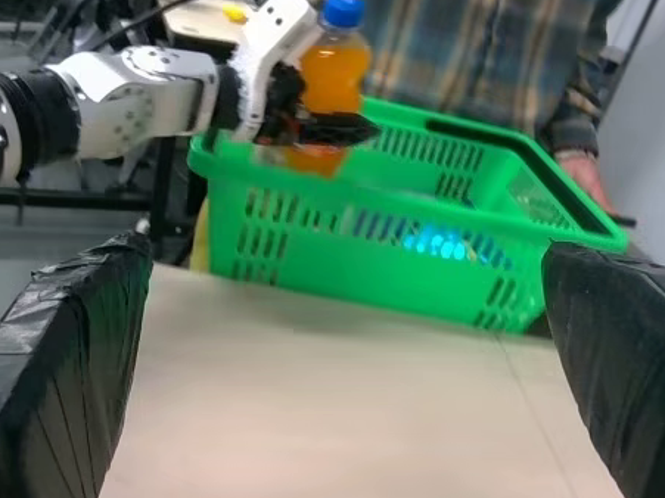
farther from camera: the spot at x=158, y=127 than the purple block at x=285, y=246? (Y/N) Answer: The camera can't see the purple block from here.
